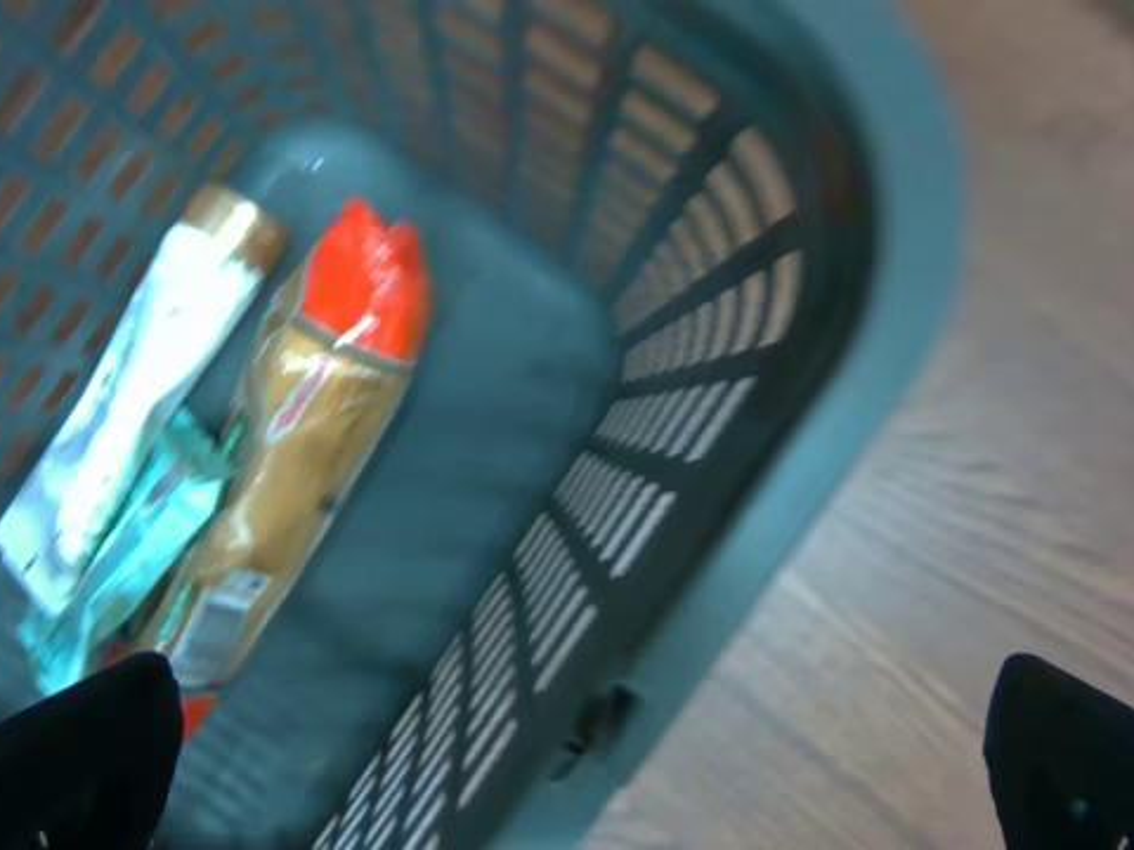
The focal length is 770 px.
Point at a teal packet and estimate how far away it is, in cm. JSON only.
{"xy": [168, 511], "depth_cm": 34.9}
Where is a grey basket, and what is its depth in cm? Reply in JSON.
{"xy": [667, 166], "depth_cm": 24.4}
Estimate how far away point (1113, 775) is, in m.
0.071
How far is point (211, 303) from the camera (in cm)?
35.9
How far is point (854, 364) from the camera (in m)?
0.158
